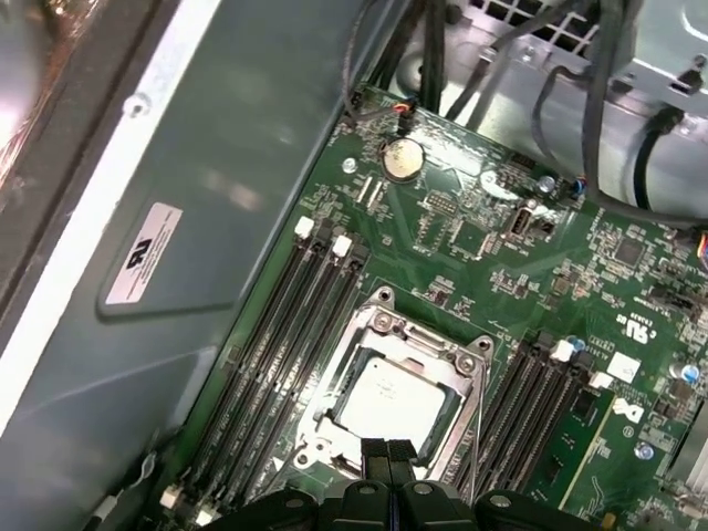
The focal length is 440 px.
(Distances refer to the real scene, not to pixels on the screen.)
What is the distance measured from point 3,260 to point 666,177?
0.281m

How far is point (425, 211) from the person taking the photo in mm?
226

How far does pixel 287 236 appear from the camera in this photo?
229 millimetres

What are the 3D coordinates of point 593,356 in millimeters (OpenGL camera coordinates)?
(120, -43, -217)

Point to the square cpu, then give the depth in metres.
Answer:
(391, 398), 0.215 metres

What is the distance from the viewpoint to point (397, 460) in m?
0.129

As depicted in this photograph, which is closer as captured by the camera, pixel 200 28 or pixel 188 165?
pixel 200 28

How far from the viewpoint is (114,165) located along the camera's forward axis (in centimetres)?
8.1

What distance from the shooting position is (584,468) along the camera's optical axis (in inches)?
8.49

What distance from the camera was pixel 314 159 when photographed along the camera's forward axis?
0.228 metres

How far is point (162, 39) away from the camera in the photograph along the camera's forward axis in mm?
81

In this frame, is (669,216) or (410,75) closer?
(669,216)

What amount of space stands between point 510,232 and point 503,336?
0.052 meters

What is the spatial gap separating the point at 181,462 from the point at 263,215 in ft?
0.447

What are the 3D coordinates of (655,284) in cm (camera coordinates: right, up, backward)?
(15.1, -0.7, -21.7)

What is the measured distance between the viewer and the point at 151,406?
0.619 feet

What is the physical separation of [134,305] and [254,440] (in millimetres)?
124

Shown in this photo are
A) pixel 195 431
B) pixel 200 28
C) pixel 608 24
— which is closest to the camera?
pixel 200 28
